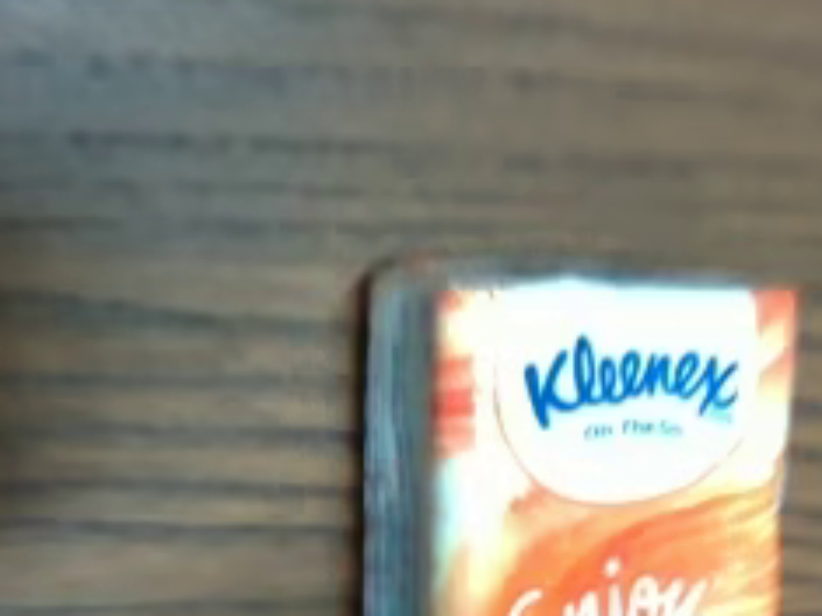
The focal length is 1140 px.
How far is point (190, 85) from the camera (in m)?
0.130
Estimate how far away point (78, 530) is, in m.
0.133
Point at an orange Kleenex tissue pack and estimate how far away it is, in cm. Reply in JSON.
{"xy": [578, 404], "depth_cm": 13.1}
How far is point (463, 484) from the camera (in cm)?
12.8
